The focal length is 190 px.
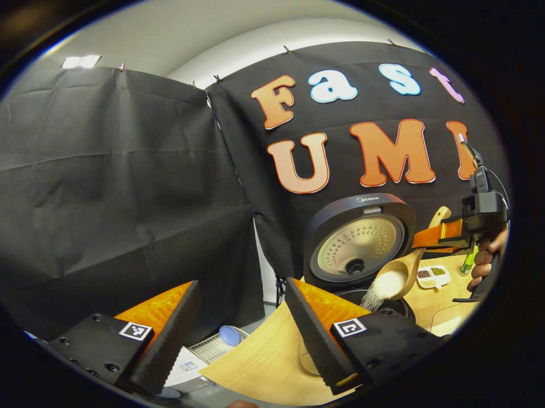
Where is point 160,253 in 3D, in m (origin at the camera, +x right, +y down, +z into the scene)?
(-0.404, 0.211, 0.550)

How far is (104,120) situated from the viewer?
1.256 feet

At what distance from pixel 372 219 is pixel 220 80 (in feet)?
4.597

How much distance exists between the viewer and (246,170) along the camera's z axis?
3.650 feet

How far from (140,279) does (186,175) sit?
0.552m

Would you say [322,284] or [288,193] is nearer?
[322,284]

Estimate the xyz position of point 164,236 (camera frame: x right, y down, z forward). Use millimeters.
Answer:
(-401, 139, 586)

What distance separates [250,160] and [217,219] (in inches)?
18.62

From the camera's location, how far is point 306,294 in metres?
0.119

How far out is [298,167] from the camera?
3.100 feet

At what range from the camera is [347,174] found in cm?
79.5

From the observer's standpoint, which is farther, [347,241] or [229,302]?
[229,302]

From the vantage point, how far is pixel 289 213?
1117 mm

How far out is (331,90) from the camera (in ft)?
2.317

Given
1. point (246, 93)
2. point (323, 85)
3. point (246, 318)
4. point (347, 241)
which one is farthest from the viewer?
point (246, 318)

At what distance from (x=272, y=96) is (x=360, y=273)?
3.407ft

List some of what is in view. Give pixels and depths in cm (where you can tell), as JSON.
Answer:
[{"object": "wooden spoon", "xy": [398, 274]}, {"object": "dark rice cooker", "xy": [356, 238], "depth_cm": 32.6}]

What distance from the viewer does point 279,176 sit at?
1035 millimetres
